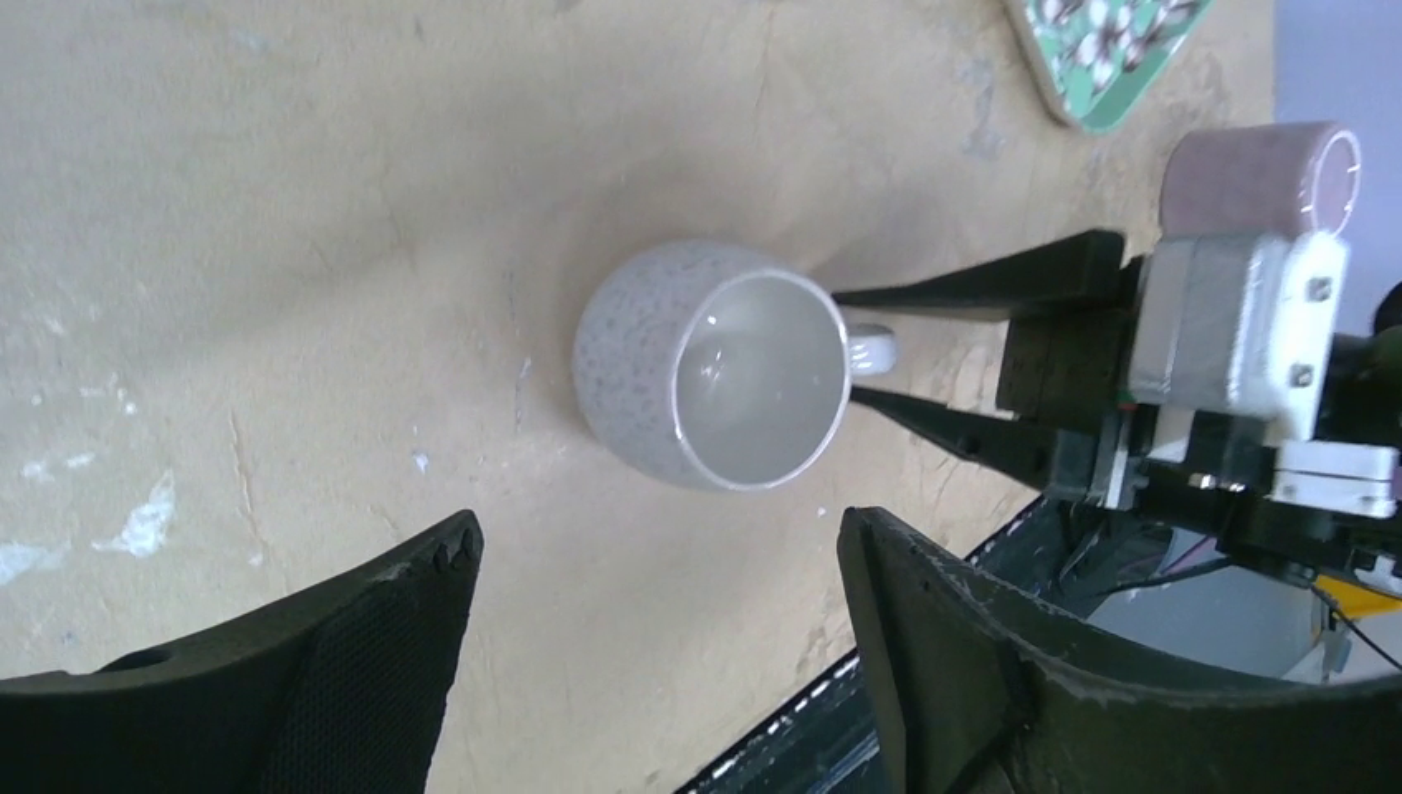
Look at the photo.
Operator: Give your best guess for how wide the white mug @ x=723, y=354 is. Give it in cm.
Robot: 10.4
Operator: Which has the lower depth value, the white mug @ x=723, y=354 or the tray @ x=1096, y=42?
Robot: white mug
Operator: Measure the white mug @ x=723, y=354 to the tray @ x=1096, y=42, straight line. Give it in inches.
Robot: 13.1
